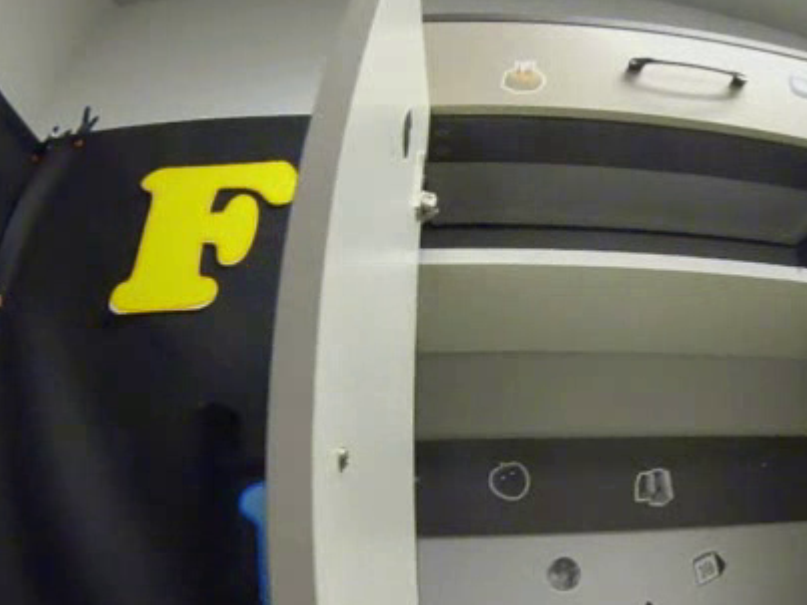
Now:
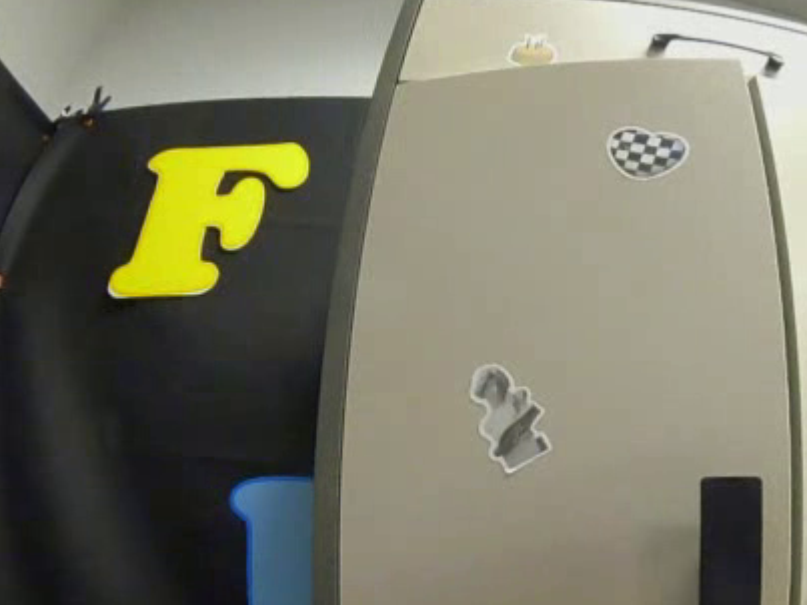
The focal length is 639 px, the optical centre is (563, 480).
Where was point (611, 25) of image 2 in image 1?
[591, 50]
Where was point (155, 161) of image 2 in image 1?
[148, 179]
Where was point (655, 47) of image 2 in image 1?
[631, 70]
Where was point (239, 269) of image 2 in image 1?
[236, 283]
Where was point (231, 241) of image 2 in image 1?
[227, 257]
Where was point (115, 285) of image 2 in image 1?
[116, 301]
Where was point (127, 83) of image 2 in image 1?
[112, 102]
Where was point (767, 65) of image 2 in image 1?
[732, 83]
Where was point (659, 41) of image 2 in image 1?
[635, 65]
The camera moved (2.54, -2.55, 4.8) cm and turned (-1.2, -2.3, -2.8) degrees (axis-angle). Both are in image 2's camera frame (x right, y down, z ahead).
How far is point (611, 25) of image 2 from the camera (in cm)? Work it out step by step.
In image 1: (591, 50)
Lens distortion: too large to triangulate
Depth ≈ 42.7 cm
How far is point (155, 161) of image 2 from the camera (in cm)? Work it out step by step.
In image 1: (148, 179)
Lens distortion: too large to triangulate
Depth ≈ 71.0 cm
